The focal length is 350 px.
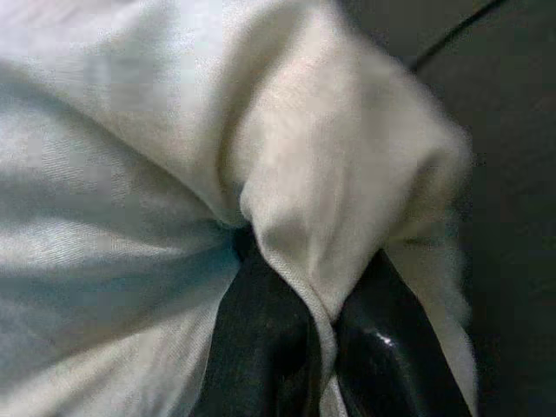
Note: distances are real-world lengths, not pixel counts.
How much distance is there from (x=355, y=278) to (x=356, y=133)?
1.02 inches

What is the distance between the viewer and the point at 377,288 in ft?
0.204

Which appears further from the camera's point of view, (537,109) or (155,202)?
(537,109)

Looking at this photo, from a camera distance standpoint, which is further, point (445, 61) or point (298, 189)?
point (445, 61)

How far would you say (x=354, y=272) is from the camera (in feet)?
0.209

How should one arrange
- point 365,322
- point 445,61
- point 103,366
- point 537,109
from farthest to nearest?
point 445,61 → point 537,109 → point 103,366 → point 365,322

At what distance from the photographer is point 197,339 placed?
83 mm

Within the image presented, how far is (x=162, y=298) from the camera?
0.282 ft

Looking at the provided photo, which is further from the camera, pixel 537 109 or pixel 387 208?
pixel 537 109

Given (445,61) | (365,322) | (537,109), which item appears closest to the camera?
(365,322)

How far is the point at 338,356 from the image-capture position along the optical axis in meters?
0.064

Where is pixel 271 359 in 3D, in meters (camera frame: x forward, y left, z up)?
(0.056, 0.001, -0.025)

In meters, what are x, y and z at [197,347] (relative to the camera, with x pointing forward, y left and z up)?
(0.083, 0.019, -0.034)

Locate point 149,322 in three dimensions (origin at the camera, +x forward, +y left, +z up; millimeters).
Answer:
(85, 31, -29)

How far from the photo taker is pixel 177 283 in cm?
8.6

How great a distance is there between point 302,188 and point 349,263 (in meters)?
0.016

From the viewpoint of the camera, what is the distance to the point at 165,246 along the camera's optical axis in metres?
0.080

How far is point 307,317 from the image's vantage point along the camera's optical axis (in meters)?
0.060

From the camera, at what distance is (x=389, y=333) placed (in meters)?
0.058

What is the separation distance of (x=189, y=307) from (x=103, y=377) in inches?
0.93

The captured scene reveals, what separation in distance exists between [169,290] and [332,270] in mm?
44

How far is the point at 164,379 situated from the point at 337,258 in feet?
0.165
